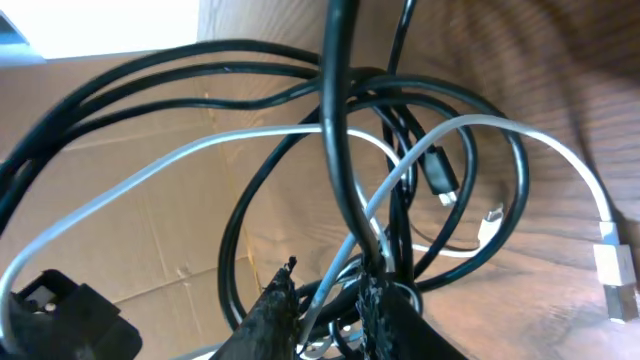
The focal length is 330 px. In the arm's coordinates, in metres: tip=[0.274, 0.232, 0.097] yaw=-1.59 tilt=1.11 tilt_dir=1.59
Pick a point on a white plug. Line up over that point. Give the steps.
White plug: pixel (611, 270)
Spot straight below the gripper: (549, 209)
Gap right in the picture ≈ 0.026 m
Gap up in the picture ≈ -0.012 m
Picture right, in the arm's axes = (cos(yaw), sin(yaw)) = (cos(-1.59), sin(-1.59)) = (-0.019, -1.000)
Picture up, in the arm's axes = (-sin(yaw), cos(yaw)) = (1.000, -0.019)
Move = gap right × picture right + gap up × picture up = 0.026 × (-0.019, -1.000) + (-0.012) × (1.000, -0.019) = (-0.012, -0.026) m
New position = tip + move = (0.274, 0.232) + (-0.012, -0.026) = (0.262, 0.206) m
Length of the move = √((-0.012)² + (-0.026)²) = 0.029 m
Already lined up (within 0.02 m)? 0.029 ≥ 0.02, so no
